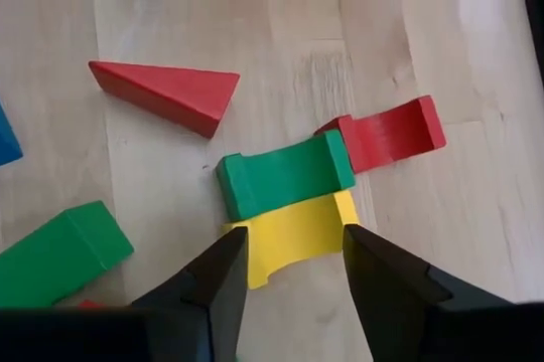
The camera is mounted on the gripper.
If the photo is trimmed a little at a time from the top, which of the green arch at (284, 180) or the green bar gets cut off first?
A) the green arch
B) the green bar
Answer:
A
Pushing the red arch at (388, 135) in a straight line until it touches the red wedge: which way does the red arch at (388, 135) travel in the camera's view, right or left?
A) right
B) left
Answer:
B
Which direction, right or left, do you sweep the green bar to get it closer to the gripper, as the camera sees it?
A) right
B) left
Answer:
A
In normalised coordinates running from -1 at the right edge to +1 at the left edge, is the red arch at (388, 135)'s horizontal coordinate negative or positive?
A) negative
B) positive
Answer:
A
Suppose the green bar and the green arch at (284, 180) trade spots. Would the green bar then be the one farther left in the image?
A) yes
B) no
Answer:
B
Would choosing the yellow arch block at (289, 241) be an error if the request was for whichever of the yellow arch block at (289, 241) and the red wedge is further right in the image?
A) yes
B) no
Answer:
B
